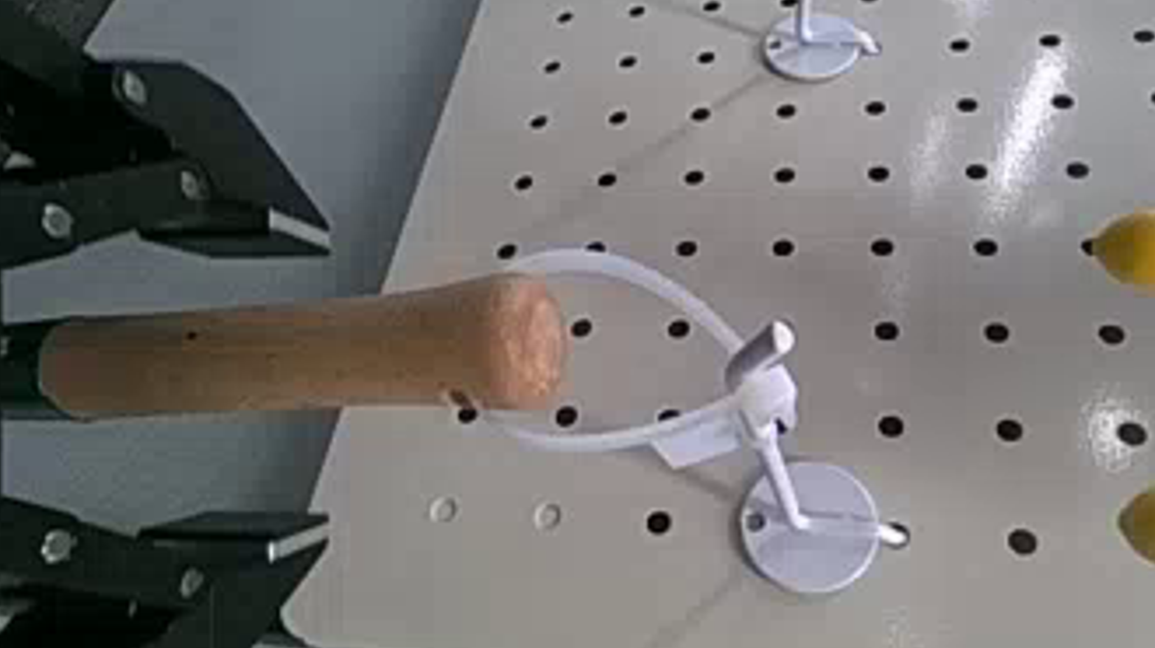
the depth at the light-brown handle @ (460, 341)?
Around 4.1 in.

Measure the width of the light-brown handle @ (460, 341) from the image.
Just about 0.6 in.

